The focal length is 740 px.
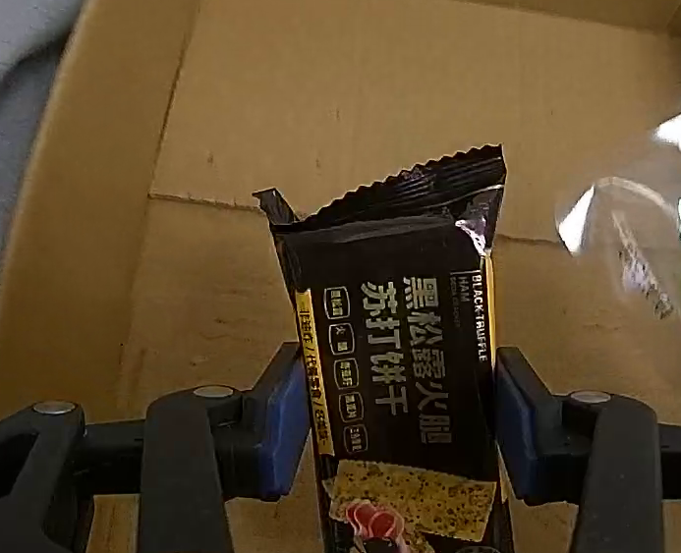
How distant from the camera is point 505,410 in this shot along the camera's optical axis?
126 millimetres

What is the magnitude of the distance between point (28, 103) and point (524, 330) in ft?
0.70

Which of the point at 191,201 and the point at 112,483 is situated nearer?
the point at 112,483

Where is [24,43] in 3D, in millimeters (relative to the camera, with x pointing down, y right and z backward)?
(-79, -114, -234)

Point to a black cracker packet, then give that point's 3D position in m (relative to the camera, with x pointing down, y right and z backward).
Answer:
[402, 306], at (0.006, 0.012, -0.137)

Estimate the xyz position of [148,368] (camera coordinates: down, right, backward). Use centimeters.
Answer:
(3.6, -7.2, -27.0)

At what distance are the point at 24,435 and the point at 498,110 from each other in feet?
0.91

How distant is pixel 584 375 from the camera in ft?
0.92

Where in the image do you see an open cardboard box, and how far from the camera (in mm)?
(112, 22), 229 mm

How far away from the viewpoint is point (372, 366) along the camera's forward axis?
14.2 cm

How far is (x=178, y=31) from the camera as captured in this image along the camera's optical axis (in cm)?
31.0

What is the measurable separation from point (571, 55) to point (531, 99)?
0.04 metres

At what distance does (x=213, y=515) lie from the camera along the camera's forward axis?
7.5cm

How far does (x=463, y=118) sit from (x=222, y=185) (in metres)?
0.11

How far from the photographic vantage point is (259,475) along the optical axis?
10.1 centimetres

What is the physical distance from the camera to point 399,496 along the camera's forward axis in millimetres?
149

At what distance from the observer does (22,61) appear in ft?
0.79

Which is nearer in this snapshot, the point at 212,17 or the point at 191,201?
the point at 191,201
